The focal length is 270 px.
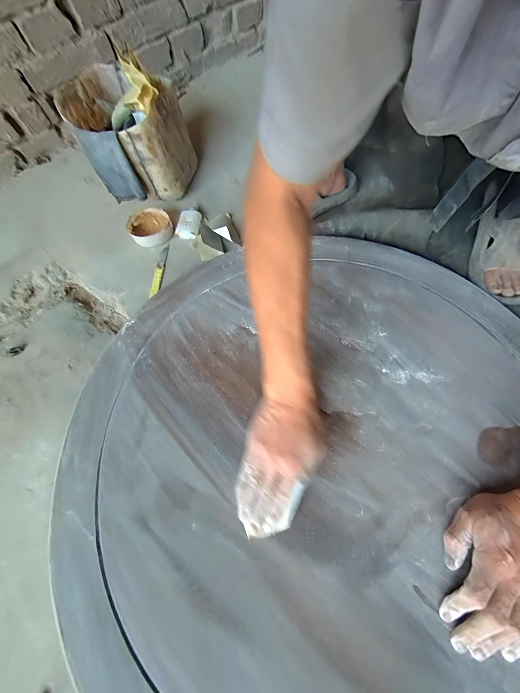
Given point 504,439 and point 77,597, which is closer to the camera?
point 77,597

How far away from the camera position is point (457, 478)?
1.163 ft

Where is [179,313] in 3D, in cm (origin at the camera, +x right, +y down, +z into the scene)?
(-14.3, -5.8, 47.0)

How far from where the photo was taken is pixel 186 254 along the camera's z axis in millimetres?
605

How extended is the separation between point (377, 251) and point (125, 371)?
503 millimetres

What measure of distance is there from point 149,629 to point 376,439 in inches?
14.11

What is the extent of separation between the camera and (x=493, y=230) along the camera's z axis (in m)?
0.490

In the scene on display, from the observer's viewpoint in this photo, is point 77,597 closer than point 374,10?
No

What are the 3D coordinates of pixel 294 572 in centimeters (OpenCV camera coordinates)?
(4.3, 27.6, 32.5)

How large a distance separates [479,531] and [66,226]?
975 mm

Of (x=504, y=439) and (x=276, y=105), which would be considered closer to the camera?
(x=276, y=105)

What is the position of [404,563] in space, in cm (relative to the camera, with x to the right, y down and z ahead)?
(17.5, 26.3, 32.2)

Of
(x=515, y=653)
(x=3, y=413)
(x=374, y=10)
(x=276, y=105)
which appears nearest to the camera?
(x=374, y=10)

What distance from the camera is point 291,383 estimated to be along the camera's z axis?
1.058 feet

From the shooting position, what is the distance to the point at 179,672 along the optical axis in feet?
0.947

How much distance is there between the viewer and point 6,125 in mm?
695

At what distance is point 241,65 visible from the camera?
2.908ft

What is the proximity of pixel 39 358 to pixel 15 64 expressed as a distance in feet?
2.426

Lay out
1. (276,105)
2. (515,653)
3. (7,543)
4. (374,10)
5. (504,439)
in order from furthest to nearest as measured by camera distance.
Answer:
(7,543), (504,439), (515,653), (276,105), (374,10)

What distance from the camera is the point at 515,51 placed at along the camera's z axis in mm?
186

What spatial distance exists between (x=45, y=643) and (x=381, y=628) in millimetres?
438

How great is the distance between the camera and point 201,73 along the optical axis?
2.785 ft

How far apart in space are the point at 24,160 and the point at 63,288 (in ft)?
1.490
